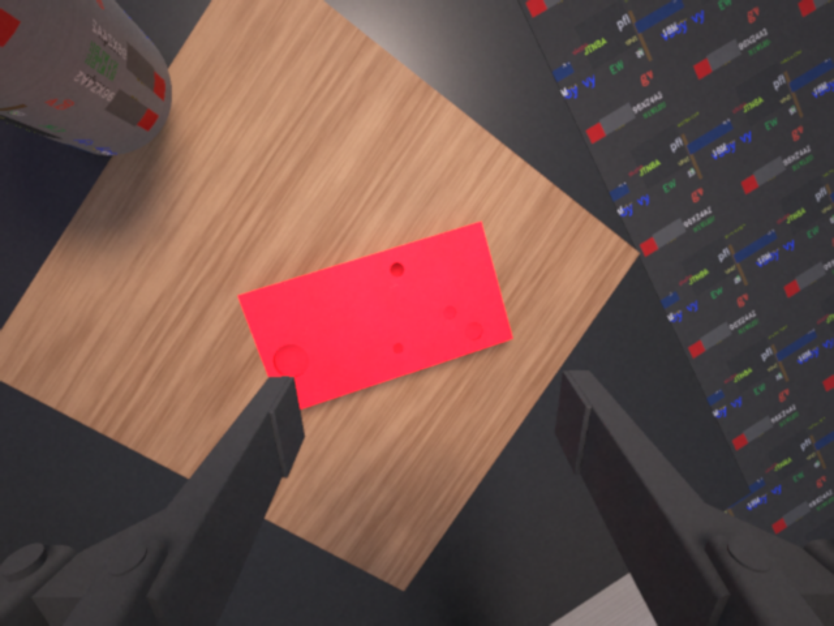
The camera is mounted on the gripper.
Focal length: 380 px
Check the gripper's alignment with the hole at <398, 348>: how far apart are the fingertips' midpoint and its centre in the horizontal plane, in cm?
2.3

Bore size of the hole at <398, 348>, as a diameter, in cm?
0.8

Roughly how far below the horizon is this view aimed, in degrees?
80

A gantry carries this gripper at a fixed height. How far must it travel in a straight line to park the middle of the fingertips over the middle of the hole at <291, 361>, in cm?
8.3

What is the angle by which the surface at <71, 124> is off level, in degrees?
88

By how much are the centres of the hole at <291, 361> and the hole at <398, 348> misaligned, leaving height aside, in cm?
8.1

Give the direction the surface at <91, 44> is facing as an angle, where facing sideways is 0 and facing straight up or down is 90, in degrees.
2

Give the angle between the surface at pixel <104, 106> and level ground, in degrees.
88

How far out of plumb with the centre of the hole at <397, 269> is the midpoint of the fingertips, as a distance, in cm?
3.7

